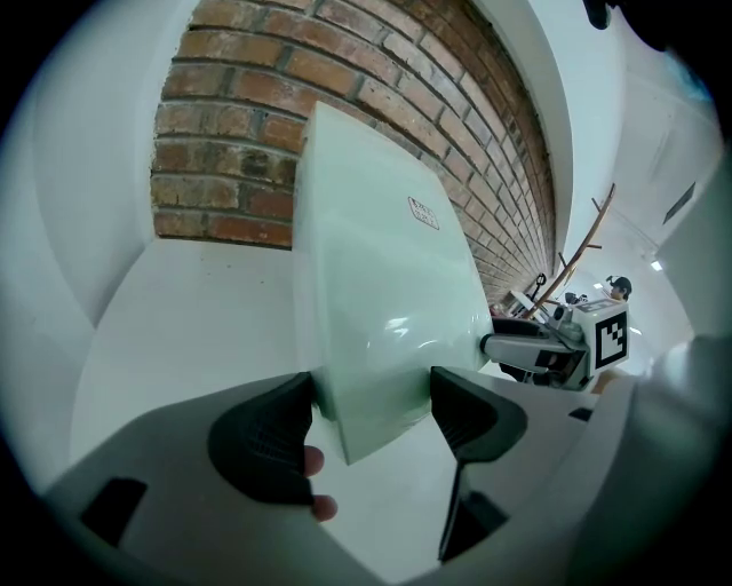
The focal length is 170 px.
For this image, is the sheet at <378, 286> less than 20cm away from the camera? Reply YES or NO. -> YES
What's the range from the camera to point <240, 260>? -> It's roughly 24.9cm from the lens.
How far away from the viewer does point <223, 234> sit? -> Estimated at 25.3cm.
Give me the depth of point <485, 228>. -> Roughly 57.0cm from the viewpoint.
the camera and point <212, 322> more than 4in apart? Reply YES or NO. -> YES
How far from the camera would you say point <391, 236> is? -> I'd say 10.0cm.
